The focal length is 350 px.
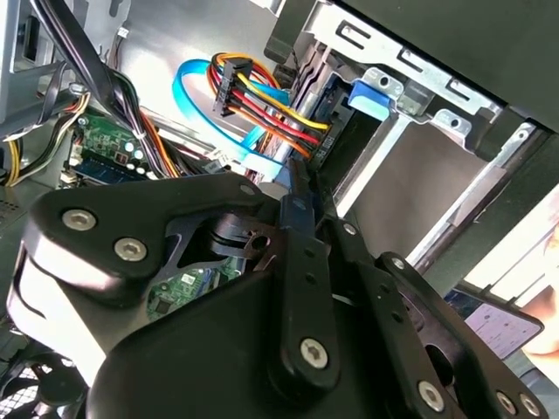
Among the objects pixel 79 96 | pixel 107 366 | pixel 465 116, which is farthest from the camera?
pixel 79 96

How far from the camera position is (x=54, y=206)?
0.072 meters

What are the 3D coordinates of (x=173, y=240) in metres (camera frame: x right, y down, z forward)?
(-0.028, 0.009, 0.092)

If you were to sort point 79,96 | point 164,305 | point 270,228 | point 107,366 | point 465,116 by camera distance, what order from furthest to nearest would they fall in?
point 164,305 → point 79,96 → point 465,116 → point 270,228 → point 107,366

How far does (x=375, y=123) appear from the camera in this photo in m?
0.151

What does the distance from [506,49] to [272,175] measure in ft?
0.332

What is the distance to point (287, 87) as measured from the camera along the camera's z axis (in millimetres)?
251

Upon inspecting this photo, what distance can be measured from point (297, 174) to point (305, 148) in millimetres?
13

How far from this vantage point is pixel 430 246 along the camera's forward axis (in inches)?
6.45

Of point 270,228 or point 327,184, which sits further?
point 327,184

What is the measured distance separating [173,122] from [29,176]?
15.2cm

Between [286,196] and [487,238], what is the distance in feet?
0.315

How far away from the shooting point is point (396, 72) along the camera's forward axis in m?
0.136

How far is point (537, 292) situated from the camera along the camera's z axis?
1.297ft

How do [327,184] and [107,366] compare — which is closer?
[107,366]

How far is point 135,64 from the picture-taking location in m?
0.283

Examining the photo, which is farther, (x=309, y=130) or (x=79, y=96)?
(x=79, y=96)

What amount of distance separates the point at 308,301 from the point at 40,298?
0.057m

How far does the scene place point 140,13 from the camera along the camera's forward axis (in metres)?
0.265

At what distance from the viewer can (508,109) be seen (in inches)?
5.10

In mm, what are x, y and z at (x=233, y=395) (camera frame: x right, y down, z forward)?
(-8, 32, 58)

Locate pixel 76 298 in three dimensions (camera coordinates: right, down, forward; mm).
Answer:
(-40, 18, 67)
